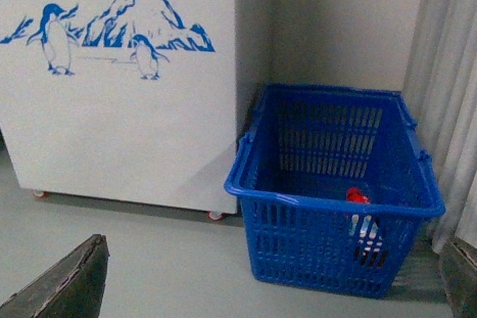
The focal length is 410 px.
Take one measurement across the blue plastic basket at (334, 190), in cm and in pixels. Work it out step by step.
Physical size ≈ 32.7 cm
Edges: (227, 180), (442, 201)
Apparent size = √((442 − 227)² + (201 − 180)²) = 216 px
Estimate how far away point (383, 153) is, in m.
0.903
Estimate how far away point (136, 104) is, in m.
0.778
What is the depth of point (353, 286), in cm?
75.6
